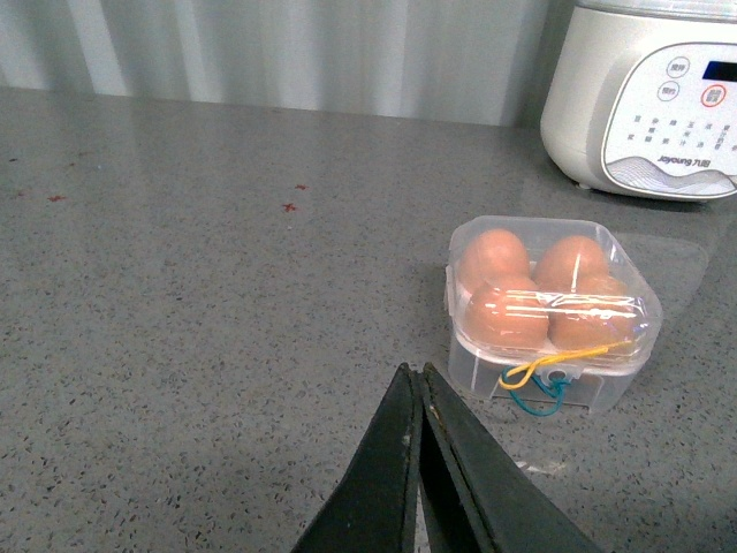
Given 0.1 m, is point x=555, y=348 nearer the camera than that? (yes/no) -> No.
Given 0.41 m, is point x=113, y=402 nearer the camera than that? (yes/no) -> Yes.
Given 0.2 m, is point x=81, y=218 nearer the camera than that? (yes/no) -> No.
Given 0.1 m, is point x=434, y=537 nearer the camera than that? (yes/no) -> Yes.
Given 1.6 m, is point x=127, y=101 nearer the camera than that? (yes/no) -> Yes.
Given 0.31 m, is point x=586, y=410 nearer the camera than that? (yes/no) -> Yes.
